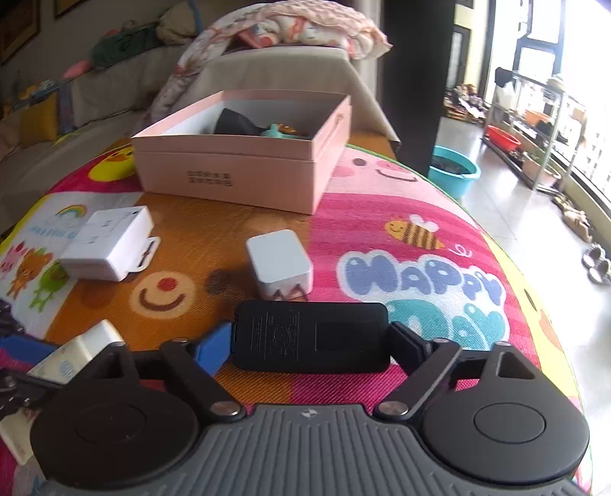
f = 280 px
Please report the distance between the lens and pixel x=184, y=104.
Its depth is about 16.0 inches.

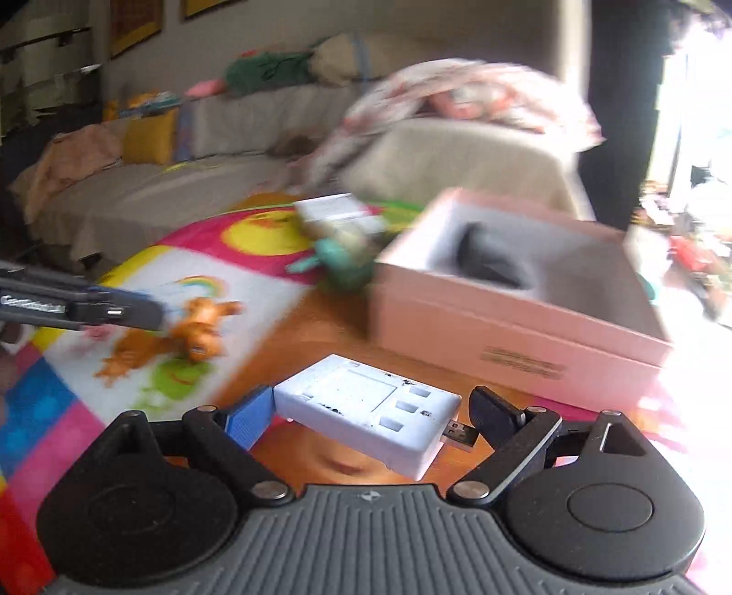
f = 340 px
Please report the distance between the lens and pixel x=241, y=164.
Its depth is about 37.6 inches.

